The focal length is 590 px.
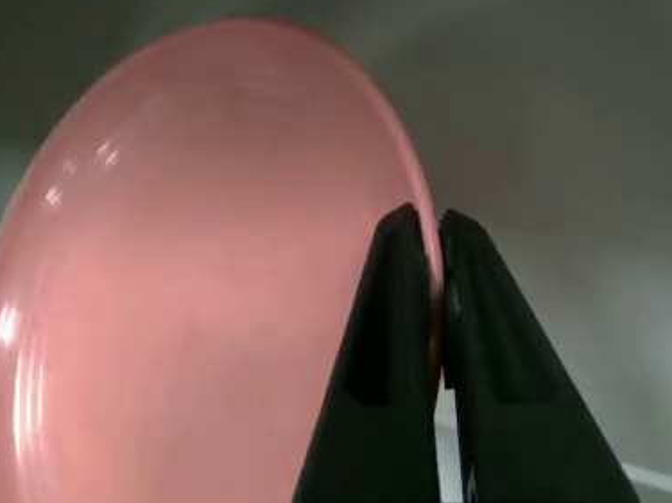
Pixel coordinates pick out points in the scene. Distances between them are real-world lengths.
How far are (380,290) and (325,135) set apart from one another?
0.178 feet

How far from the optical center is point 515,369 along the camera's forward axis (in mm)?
80

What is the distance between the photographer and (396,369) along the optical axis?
8.2cm

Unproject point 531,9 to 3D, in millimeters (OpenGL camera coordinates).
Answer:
(90, 111, -262)

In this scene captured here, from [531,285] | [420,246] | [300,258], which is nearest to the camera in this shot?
[420,246]

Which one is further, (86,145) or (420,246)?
(86,145)

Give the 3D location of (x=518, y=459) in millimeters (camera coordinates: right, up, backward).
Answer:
(22, -25, -69)

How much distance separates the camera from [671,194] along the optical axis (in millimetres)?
196

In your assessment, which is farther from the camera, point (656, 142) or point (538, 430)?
point (656, 142)

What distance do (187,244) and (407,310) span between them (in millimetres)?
92

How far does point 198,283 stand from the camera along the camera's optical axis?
0.163 metres

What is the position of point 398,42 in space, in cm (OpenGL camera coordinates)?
(3.0, 9.9, -27.7)

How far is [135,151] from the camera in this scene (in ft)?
0.561

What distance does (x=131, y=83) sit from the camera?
16.7 centimetres

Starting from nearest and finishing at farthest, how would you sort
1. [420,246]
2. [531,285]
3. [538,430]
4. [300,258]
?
[538,430] < [420,246] < [300,258] < [531,285]

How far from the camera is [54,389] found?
0.177 meters

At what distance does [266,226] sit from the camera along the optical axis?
5.94 inches

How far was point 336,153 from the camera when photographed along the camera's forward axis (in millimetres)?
135

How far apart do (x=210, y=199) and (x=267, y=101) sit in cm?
3.2

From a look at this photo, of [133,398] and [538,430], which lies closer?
[538,430]

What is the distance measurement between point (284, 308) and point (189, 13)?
0.256m

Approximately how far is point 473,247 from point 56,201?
0.439ft

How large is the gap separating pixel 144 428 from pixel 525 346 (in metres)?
0.118
